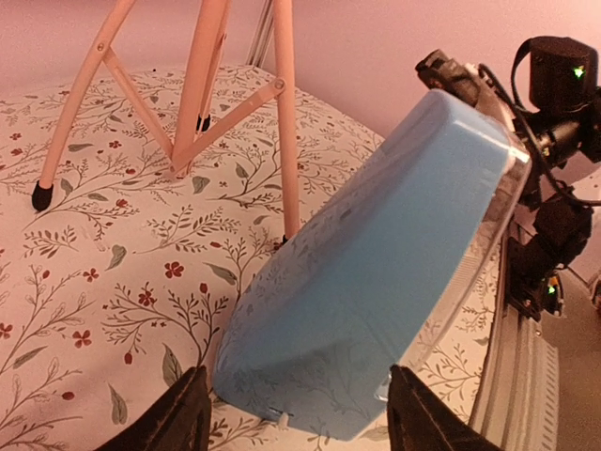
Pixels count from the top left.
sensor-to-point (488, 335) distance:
30 centimeters
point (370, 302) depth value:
12 centimeters
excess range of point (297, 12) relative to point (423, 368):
44 centimeters
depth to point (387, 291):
11 centimeters
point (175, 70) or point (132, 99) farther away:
point (175, 70)
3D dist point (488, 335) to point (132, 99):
43 centimeters
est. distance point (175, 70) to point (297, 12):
35 centimeters
